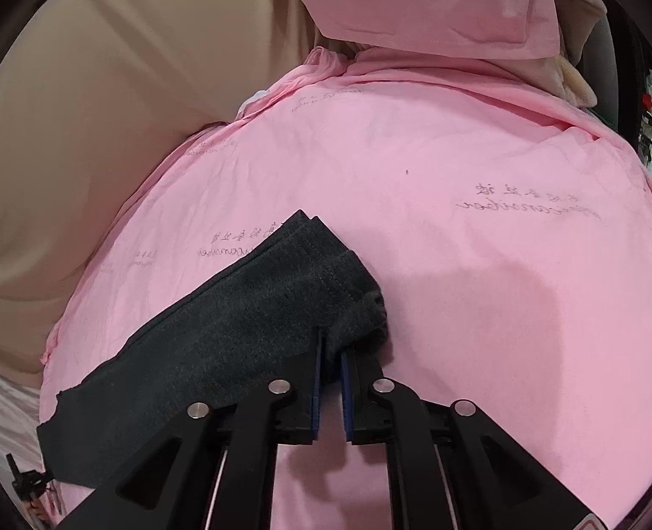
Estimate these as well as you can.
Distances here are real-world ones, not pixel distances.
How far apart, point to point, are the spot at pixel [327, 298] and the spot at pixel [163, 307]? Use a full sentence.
The direct distance between the spot at pixel [327, 298] and the spot at pixel [163, 307] works out to 18.6 cm.
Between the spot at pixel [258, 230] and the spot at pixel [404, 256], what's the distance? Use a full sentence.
The spot at pixel [404, 256] lies at a distance from the spot at pixel [258, 230] of about 11.8 cm.
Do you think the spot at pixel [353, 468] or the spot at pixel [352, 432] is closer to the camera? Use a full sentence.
Of the two, the spot at pixel [353, 468] and the spot at pixel [352, 432], the one nearest the camera is the spot at pixel [352, 432].
